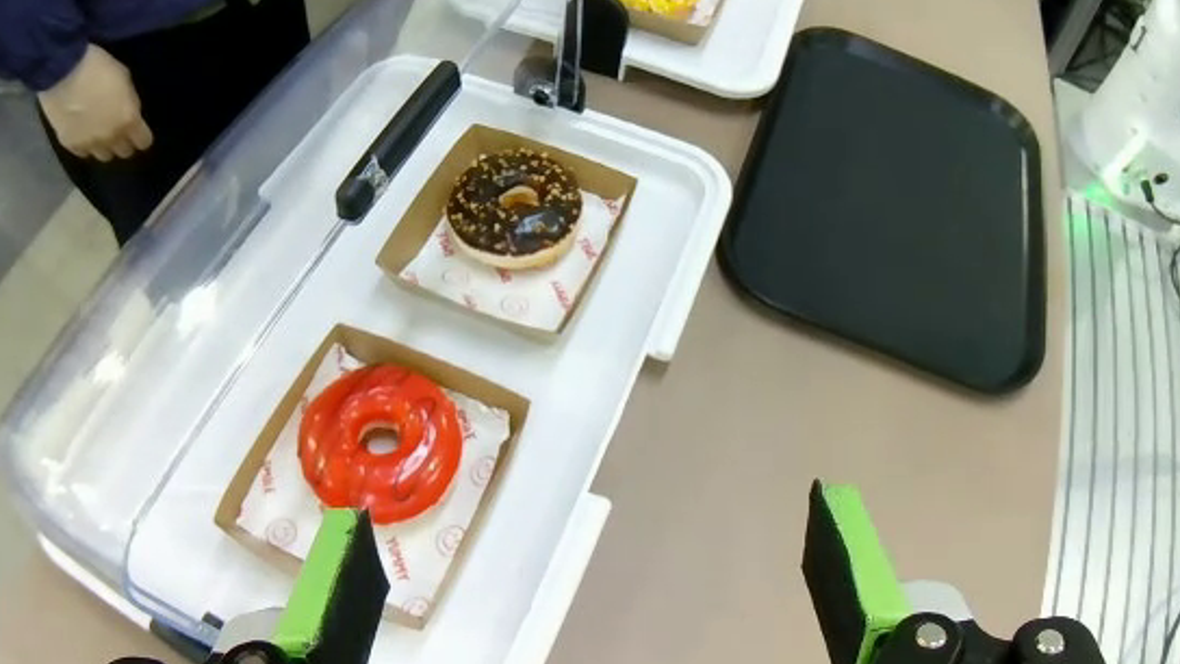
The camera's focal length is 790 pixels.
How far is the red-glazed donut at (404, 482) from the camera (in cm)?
45.7
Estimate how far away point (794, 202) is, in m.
0.583
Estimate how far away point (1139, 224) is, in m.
0.713
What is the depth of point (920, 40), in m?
0.713
